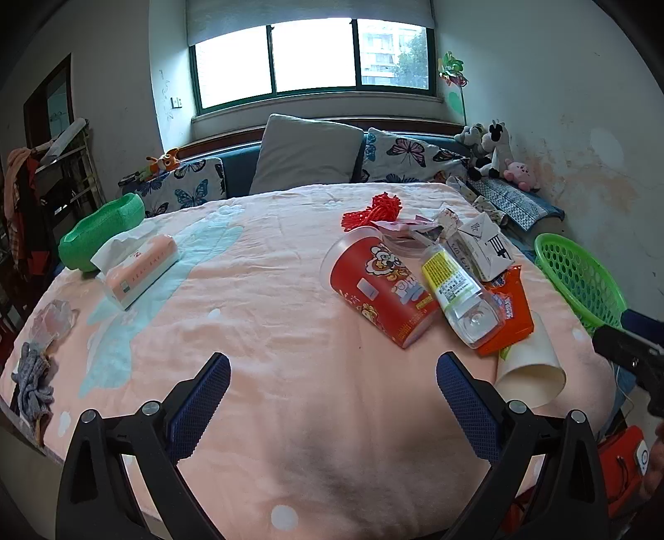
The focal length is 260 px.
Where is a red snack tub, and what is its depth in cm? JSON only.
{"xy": [380, 287], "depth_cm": 23.6}
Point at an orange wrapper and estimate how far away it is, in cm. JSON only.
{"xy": [513, 316], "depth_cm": 19.4}
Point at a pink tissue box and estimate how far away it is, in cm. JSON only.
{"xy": [139, 270], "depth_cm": 34.1}
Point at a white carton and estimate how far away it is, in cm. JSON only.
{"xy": [484, 245], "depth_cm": 22.9}
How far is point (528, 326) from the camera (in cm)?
17.6
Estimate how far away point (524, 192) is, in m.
0.95
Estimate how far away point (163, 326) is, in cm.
29.1
